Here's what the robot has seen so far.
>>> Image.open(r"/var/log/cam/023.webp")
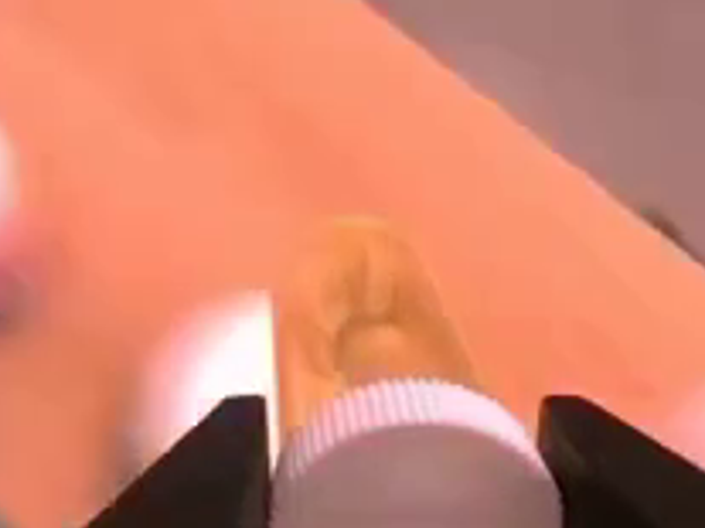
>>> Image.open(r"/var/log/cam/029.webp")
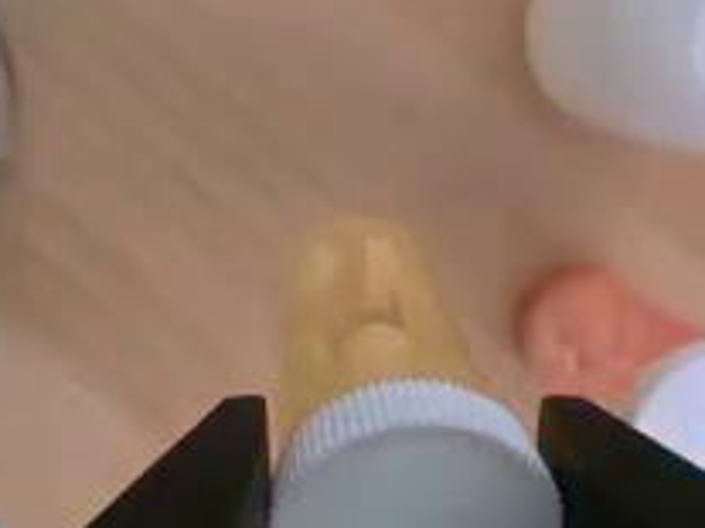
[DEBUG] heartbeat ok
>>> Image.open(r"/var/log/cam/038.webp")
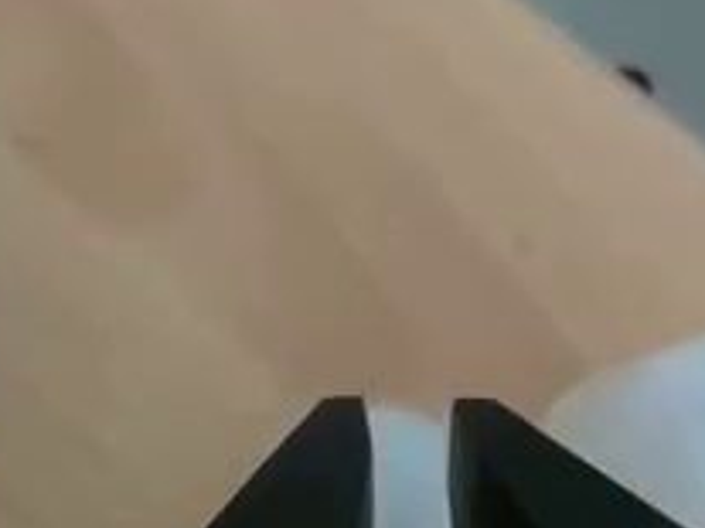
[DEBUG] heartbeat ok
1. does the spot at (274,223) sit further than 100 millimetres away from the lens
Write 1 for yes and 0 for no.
1
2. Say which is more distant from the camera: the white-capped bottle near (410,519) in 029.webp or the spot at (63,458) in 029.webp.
The spot at (63,458) in 029.webp
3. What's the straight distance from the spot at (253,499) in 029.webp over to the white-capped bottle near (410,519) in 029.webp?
15 millimetres
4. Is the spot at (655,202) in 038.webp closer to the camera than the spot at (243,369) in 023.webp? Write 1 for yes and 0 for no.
1
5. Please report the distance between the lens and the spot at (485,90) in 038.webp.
198 millimetres
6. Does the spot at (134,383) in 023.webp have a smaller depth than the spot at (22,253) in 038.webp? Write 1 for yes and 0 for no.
0
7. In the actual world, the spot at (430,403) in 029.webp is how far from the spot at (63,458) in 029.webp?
116 millimetres
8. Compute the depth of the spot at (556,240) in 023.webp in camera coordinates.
355 millimetres
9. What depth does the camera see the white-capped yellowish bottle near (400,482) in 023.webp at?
89 millimetres
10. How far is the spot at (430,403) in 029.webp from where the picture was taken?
94 millimetres
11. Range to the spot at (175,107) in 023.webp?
340 millimetres
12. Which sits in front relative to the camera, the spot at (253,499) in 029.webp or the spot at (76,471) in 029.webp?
The spot at (253,499) in 029.webp
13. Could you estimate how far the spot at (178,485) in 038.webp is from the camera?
175 millimetres
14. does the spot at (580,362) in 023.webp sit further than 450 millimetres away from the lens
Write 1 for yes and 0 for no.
0
